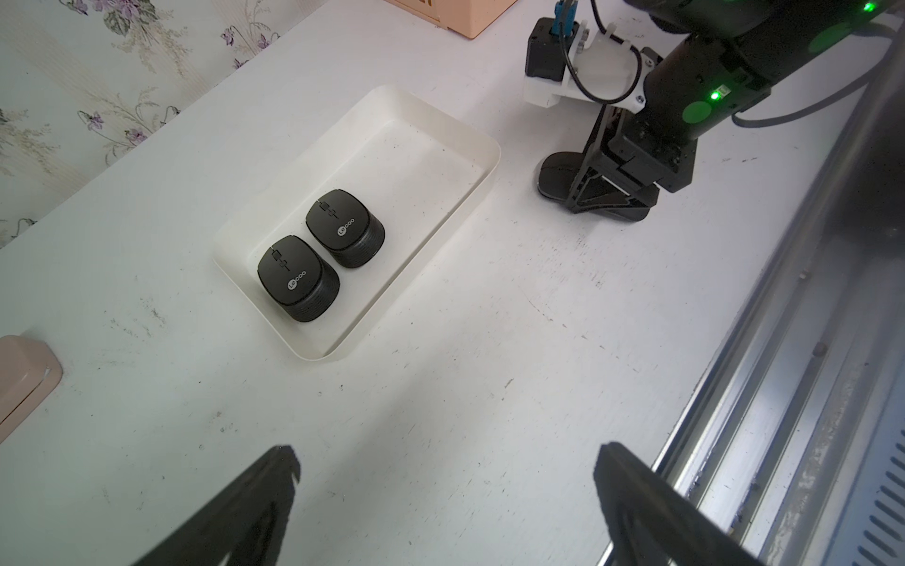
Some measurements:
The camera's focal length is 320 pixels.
Q1. I'm about to grab the black mouse near x=344, y=225. How wide is it?
A1. 2.2 in

Q2. In this image, which is closer: the black mouse near x=344, y=225 or the storage box near x=466, y=20?
A2. the black mouse

